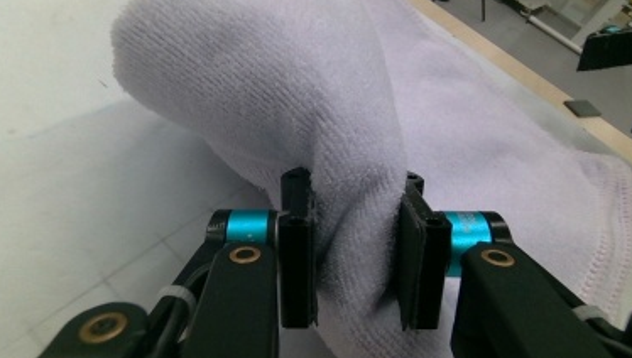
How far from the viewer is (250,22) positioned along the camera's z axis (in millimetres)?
83

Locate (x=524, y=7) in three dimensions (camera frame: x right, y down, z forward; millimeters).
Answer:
(1510, -1242, 2653)

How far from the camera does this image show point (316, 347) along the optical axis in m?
0.115

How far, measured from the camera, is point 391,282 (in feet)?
0.285

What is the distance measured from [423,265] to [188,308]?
0.045 metres

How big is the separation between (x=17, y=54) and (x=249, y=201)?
11.0cm

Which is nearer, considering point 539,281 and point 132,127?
point 539,281

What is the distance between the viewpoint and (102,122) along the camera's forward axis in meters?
0.139

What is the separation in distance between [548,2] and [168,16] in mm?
3812

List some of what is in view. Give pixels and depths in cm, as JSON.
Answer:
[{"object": "towel", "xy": [293, 88], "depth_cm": 8.3}]

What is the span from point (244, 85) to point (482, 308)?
0.066 metres

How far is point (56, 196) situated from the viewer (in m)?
0.115

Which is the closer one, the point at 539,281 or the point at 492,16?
the point at 539,281

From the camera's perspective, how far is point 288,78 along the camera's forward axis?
8.3 centimetres

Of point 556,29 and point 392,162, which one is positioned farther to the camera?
point 556,29

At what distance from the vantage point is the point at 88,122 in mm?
136

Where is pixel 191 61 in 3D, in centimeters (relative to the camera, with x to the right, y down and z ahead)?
(-2.9, -2.7, 8.4)

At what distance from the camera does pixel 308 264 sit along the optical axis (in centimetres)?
7.4
